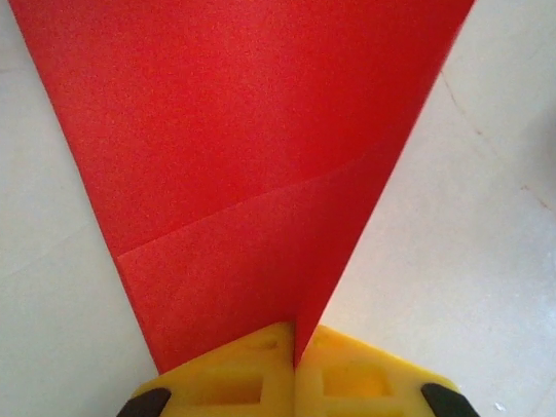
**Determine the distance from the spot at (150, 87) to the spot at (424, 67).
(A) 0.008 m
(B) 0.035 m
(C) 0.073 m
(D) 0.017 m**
(C)

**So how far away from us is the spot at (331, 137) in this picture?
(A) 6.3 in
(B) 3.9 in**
(B)

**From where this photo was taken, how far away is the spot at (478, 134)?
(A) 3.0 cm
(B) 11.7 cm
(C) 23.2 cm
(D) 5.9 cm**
(B)

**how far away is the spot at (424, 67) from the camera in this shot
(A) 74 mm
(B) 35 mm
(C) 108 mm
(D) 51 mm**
(C)

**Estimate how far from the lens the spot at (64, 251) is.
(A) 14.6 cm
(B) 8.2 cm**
(B)

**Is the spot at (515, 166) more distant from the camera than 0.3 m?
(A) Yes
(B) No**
(B)

